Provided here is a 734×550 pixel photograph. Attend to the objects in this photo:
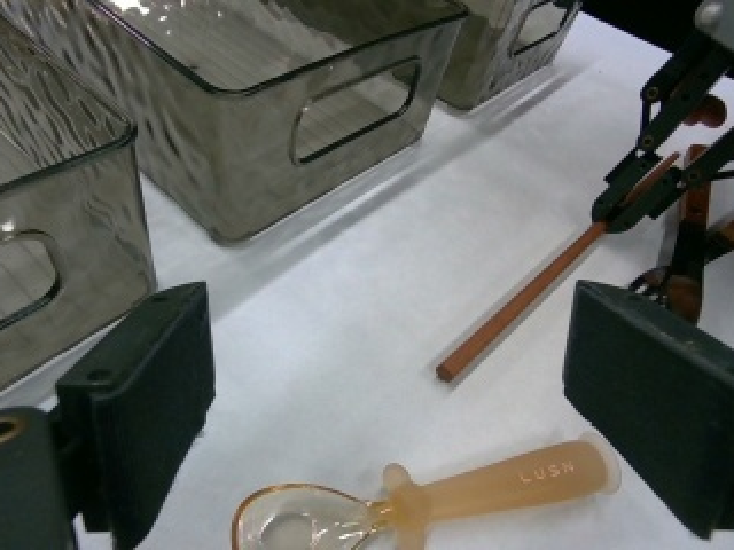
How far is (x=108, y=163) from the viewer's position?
136 mm

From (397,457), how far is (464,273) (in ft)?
0.32

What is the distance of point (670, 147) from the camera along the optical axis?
0.35 m

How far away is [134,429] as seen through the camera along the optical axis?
6.5cm

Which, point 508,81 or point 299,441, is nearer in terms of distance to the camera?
point 299,441

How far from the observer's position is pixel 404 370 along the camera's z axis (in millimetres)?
197

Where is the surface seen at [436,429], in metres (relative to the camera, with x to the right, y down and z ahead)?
(0.026, 0.057, 0.184)

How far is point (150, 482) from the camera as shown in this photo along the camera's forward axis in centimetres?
7.1

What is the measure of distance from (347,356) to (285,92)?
102 mm

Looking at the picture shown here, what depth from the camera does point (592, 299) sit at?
91mm

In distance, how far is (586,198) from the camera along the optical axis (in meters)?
0.30

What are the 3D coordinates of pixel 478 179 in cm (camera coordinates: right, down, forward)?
(6.4, -5.5, 28.8)

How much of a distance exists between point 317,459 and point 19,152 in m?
0.20

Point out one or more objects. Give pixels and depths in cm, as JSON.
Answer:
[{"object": "orange spoon", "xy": [462, 486], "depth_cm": 16.1}]

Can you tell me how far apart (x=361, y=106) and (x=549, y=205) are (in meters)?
0.13

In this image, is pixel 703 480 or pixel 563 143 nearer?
pixel 703 480

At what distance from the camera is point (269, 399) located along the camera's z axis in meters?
0.18
